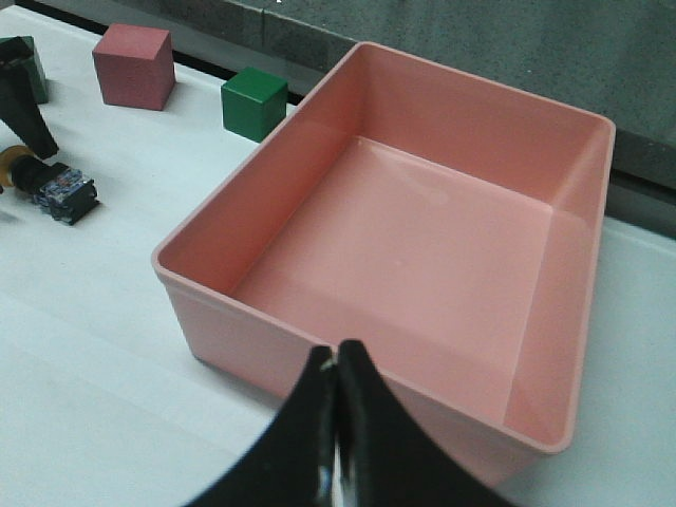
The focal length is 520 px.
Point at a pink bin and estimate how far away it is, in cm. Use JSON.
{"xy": [416, 216], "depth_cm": 48.3}
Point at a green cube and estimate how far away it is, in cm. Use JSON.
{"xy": [255, 95], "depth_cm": 50.3}
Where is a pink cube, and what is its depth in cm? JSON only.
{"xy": [132, 55], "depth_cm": 50.5}
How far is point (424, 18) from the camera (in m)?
0.56
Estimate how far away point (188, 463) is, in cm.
31.8
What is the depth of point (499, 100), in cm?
47.2
